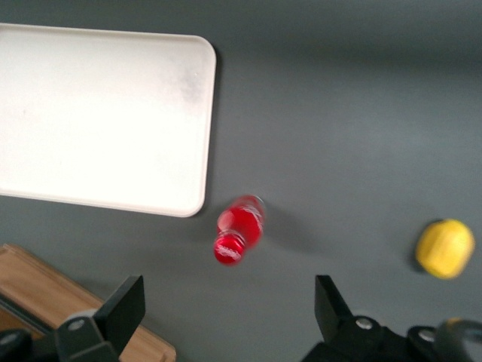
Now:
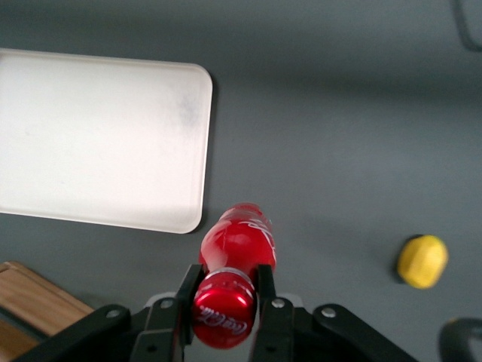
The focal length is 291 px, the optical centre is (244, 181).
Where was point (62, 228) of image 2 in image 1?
[61, 211]
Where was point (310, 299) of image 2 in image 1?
hidden
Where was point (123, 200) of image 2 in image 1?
[123, 182]
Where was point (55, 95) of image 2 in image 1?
[52, 71]
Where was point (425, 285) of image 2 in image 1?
[448, 274]
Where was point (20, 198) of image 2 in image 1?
[18, 180]
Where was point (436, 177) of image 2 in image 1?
[461, 156]
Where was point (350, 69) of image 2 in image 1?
[365, 38]
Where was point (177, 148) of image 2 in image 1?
[179, 126]
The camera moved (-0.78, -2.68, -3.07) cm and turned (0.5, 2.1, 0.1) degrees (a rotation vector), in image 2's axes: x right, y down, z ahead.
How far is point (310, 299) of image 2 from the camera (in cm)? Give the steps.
In image 1: hidden, so can't triangulate
Estimated depth ≈ 48.1 cm
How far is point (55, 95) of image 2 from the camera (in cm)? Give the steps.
In image 1: (52, 71)
Lens distortion: small
Corrected for the turn = (52, 71) rotated by (-0.5, -2.1, -0.1) degrees = (37, 71)
Parallax in y = 71 − 95 = -24 px
Pixels from centre = 71 − 181 = -110 px
Depth = (focal length × move down − pixels from centre × move ahead) ÷ parallax = (291 × (-2.68) − (-110) × (-3.07)) ÷ (-24) = (-779.88 − 337.7) ÷ (-24) = -1117.58 ÷ (-24) = 46.6 cm
